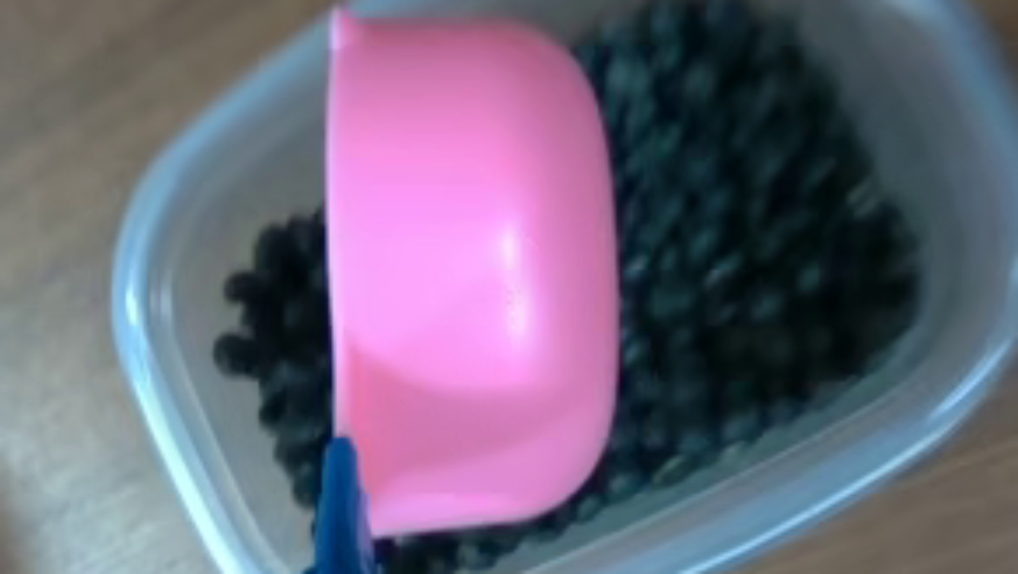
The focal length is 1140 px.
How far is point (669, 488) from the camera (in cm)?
22.2
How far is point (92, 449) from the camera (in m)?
0.32
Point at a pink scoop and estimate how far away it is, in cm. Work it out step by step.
Position in the image: (467, 166)
Opposite edges: (461, 23), (485, 523)
Size in the image = √((485 − 461)² + (523 − 23)²) = 501 px
Physical size ≈ 7.1 cm
Depth = focal length × physical size / size in the image = 1140 × 7.1 / 501 = 16.2 cm
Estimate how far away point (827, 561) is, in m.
0.26
